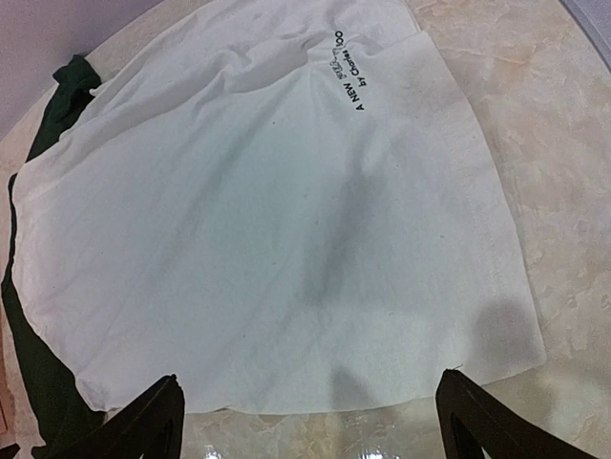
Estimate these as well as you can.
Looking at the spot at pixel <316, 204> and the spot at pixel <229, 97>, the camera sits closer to the spot at pixel <316, 204>.
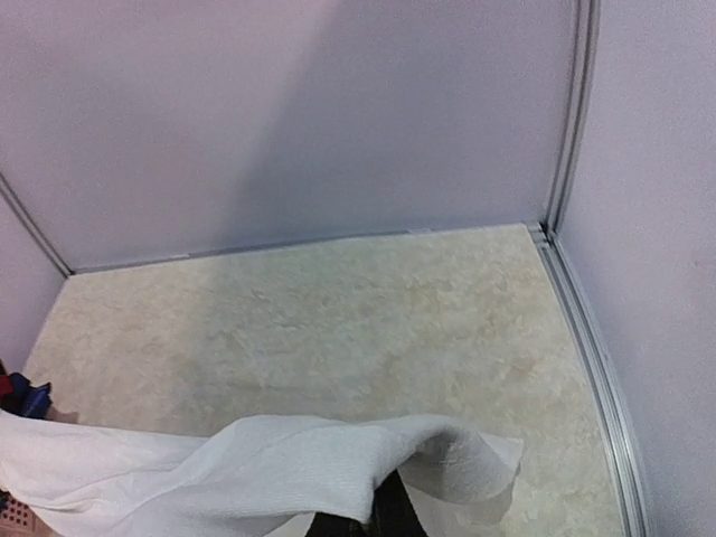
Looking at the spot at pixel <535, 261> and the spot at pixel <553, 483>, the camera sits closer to the spot at pixel <553, 483>.
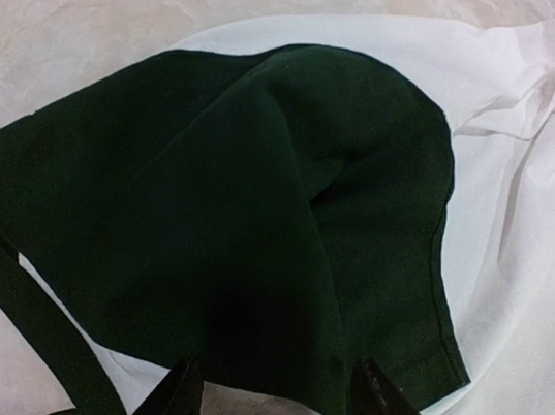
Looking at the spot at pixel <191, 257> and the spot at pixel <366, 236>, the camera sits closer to the spot at pixel <191, 257>.
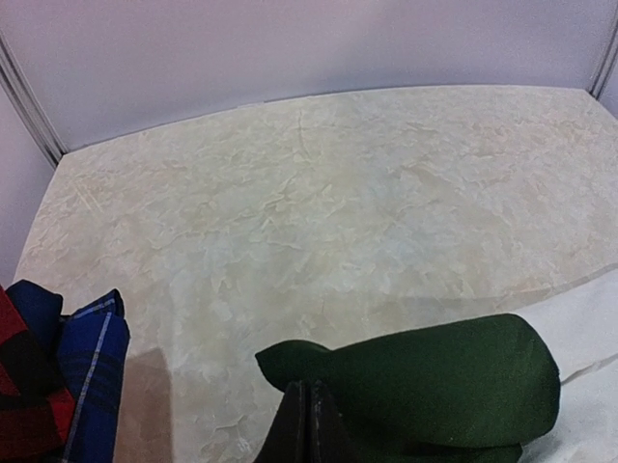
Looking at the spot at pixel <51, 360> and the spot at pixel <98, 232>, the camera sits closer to the spot at pixel <51, 360>.
